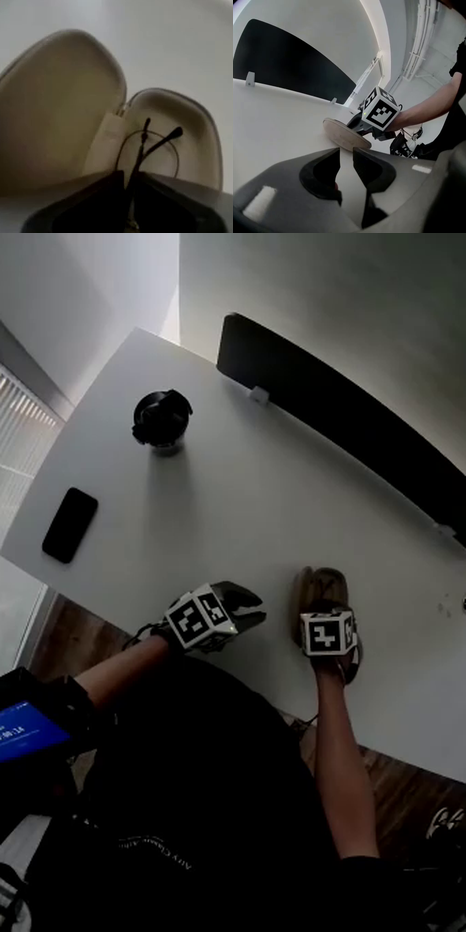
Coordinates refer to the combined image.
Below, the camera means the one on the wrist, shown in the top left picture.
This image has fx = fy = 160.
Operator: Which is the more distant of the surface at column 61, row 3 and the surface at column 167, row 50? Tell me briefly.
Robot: It's the surface at column 61, row 3.
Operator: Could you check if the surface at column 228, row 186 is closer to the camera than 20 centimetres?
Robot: Yes.
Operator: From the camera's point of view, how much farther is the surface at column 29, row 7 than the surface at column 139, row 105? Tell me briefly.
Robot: Roughly 7.1 centimetres farther from the camera.
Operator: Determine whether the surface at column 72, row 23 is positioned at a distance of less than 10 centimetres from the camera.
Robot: No.
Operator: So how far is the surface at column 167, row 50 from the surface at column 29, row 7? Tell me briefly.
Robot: Somewhere around 22.6 centimetres.
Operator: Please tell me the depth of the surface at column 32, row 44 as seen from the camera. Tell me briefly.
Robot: Maybe 18.0 centimetres.
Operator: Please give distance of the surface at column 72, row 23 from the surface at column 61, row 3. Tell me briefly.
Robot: roughly 5.8 centimetres
